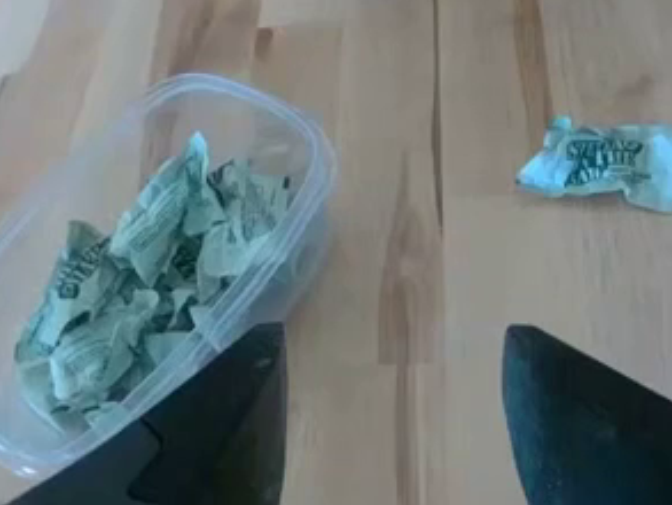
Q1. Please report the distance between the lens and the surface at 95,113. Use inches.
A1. 13.9

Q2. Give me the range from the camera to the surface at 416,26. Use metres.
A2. 0.326

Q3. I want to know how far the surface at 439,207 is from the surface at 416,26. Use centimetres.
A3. 9.8

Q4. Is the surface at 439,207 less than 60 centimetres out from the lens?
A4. yes

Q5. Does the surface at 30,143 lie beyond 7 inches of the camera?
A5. yes

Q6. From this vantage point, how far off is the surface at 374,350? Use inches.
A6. 10.0

